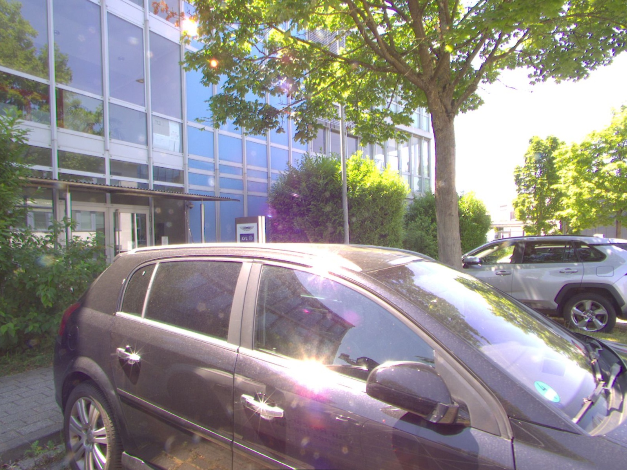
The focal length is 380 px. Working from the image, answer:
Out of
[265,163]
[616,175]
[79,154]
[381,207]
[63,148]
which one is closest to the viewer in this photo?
[63,148]

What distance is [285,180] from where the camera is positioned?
12.1m

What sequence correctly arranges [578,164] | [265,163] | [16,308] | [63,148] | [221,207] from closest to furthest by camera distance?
[16,308], [63,148], [221,207], [265,163], [578,164]

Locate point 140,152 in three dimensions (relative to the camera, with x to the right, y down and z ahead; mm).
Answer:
(-4644, -2126, 10155)

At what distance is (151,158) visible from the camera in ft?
34.1

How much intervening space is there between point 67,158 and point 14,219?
18.3ft

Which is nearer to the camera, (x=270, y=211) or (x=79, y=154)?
(x=79, y=154)

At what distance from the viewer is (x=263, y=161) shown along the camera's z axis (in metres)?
14.1

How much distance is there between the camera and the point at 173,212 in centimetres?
1175

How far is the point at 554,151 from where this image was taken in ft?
85.2

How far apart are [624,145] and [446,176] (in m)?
21.3

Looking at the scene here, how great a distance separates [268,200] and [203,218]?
183 inches

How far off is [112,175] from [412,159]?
1689 centimetres

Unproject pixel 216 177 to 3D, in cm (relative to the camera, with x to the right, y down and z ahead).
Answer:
(-316, -179, 1235)

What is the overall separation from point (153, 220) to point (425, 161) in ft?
56.5

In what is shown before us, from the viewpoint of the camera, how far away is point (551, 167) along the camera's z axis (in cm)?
2560

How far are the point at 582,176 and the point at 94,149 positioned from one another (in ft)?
75.5

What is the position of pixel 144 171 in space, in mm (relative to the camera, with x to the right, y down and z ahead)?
(-5074, -1829, 11365)

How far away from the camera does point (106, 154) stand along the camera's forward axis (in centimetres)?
936

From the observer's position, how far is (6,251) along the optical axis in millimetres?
4904

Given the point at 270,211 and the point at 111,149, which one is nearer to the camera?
the point at 111,149

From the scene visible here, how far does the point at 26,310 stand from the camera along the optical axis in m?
4.85

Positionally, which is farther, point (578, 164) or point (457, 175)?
point (578, 164)
